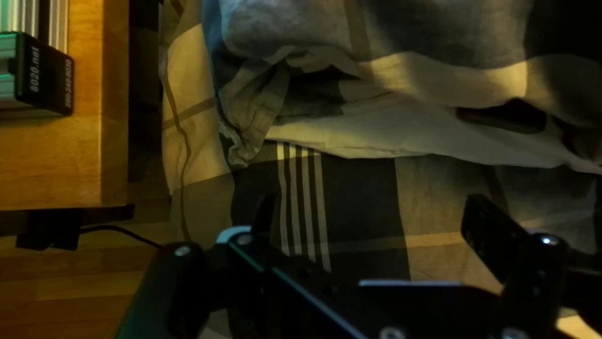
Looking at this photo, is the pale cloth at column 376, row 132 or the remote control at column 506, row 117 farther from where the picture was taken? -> the pale cloth
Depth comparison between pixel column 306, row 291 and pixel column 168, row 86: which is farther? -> pixel column 168, row 86
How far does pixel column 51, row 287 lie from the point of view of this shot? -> 37.6 inches
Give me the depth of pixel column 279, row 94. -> 9.3 inches
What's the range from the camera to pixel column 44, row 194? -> 8.6 inches
